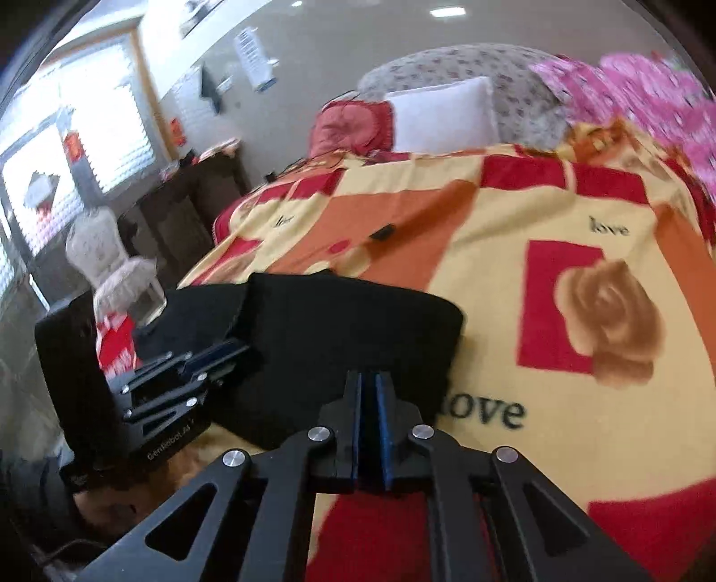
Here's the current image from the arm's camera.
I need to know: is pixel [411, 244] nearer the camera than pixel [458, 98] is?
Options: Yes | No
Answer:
Yes
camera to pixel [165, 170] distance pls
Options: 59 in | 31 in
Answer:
59 in
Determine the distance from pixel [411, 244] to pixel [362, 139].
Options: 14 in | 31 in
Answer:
31 in
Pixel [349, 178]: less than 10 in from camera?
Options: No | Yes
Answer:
No
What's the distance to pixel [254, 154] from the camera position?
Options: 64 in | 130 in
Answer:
64 in
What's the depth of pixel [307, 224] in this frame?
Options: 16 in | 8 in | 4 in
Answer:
16 in
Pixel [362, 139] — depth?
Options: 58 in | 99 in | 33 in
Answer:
33 in
